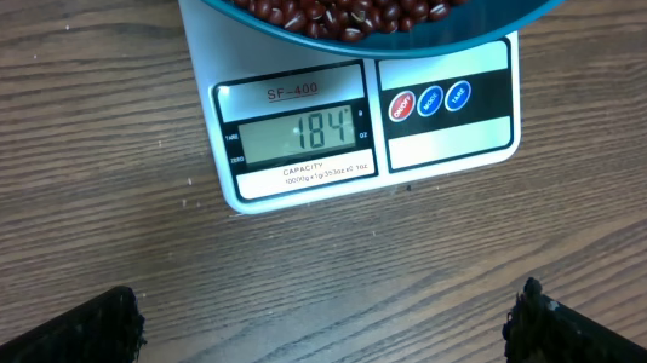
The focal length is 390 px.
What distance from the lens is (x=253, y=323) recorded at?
8.32 inches

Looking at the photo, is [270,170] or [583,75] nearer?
[270,170]

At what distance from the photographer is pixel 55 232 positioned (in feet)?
0.628

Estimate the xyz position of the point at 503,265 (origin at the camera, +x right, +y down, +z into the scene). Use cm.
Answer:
(10.5, 4.9, 22.7)

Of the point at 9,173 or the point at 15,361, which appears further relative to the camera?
the point at 9,173

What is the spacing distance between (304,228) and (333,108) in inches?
2.58

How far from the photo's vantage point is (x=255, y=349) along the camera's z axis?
21.4cm

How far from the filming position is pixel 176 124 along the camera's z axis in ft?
0.629

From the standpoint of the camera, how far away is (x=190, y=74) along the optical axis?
189mm

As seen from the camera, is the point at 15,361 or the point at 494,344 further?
the point at 494,344

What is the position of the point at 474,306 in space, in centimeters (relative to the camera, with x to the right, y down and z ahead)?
(8.8, 7.3, 22.8)

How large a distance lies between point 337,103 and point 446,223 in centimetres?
9.4

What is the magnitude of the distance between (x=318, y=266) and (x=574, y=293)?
0.161m

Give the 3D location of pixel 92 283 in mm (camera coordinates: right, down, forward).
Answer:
(-114, 50, 197)

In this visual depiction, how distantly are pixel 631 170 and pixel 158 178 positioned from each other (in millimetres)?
269

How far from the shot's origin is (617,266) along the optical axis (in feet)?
0.782

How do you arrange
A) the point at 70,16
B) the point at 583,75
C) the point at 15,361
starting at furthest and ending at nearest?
the point at 583,75
the point at 70,16
the point at 15,361

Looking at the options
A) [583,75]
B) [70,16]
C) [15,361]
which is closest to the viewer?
[15,361]

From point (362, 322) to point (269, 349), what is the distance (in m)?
0.053

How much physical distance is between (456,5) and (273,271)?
0.151m

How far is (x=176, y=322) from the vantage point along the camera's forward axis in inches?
8.09

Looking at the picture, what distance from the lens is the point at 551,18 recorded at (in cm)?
21.0

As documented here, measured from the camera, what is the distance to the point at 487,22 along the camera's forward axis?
0.373 feet
